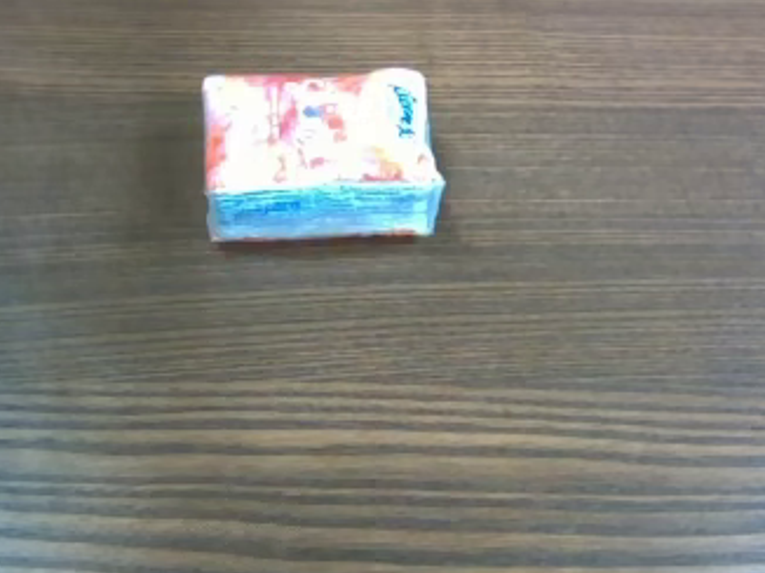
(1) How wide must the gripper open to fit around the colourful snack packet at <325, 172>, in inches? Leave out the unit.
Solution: 2.7
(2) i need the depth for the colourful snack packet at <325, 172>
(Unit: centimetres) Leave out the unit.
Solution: 23.5
